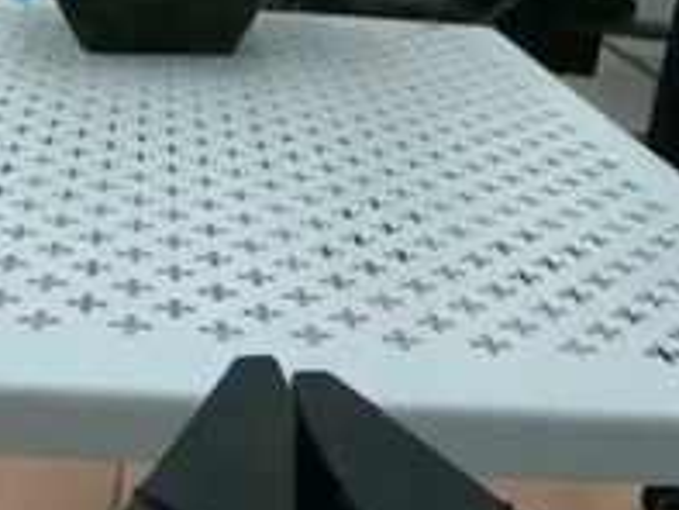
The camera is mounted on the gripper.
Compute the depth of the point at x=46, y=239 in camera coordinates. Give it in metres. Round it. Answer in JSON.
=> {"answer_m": 0.23}
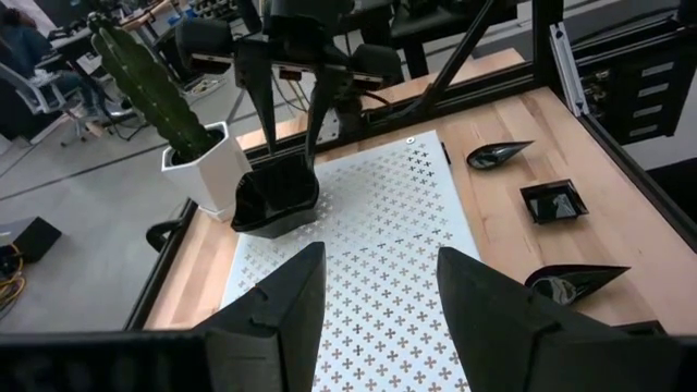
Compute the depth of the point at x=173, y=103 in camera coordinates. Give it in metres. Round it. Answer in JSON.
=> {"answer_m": 0.53}
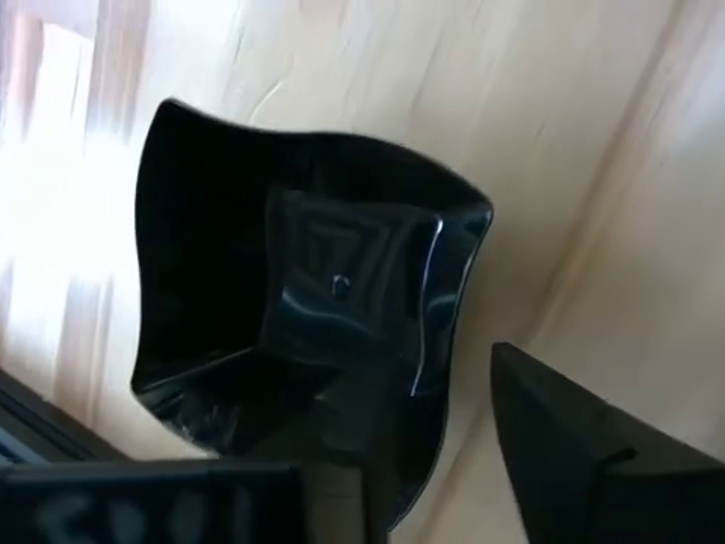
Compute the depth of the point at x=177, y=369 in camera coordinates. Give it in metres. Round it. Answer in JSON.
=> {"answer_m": 0.13}
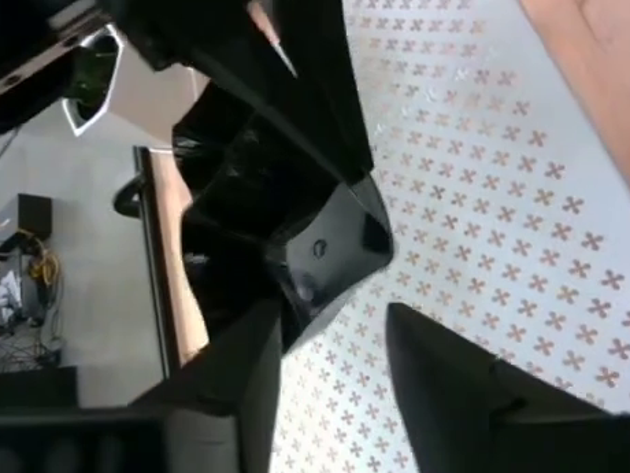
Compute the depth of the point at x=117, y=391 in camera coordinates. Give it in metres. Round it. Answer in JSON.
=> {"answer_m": 2.14}
